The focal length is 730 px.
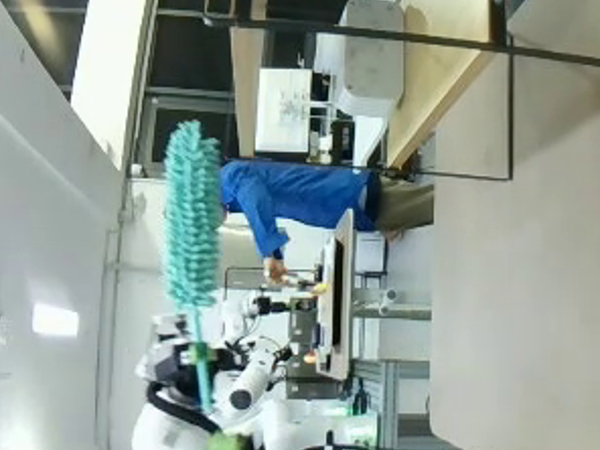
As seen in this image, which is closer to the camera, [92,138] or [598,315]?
[598,315]

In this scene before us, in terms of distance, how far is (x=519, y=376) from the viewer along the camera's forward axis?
2.675ft

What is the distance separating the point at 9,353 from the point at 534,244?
3381 mm

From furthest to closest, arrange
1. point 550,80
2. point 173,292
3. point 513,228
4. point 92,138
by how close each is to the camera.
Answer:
point 92,138 > point 173,292 > point 513,228 > point 550,80

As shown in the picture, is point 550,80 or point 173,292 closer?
point 550,80

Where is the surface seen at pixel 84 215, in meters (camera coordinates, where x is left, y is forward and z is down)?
(1.433, 4.694, -0.062)

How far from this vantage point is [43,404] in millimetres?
4063

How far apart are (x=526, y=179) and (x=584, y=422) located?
0.32 metres

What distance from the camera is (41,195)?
3991mm

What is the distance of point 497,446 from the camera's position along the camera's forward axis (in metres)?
0.87

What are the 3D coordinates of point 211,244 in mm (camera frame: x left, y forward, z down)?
(128, 1048, 27)

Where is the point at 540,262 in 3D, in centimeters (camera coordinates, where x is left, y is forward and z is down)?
(-26.6, 77.9, 4.2)

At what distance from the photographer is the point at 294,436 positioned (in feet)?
7.69

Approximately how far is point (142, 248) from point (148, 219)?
204 millimetres

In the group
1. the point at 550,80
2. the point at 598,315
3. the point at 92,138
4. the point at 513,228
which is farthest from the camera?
the point at 92,138

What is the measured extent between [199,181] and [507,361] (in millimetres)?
506

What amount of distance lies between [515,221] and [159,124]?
14.767 feet

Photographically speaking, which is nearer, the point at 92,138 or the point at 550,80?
the point at 550,80

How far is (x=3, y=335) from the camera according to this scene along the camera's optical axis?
3.52m

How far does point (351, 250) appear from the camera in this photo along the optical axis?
2.46 metres

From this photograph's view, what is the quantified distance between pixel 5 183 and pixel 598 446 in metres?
3.42

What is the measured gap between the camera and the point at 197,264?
1034 mm

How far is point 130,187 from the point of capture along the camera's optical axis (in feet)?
16.95
